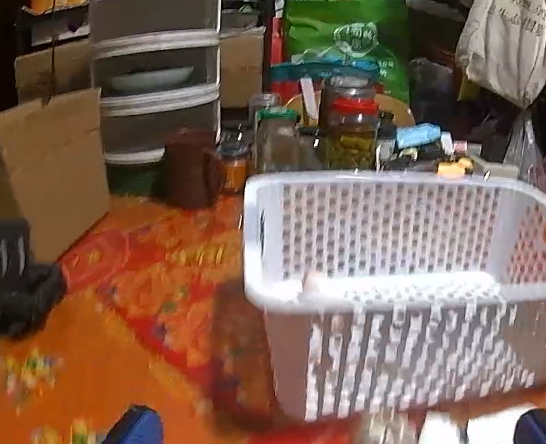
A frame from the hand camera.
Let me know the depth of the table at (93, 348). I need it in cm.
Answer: I'd say 36.3 centimeters.
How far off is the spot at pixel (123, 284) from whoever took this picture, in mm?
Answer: I'd estimate 464 millimeters.
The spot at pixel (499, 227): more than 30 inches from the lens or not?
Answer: nope
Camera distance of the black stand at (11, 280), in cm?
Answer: Close to 37.8 centimeters.
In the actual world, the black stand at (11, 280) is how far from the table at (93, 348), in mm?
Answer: It comes to 123 millimeters.
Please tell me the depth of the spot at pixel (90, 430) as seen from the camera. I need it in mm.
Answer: Close to 276 millimeters.
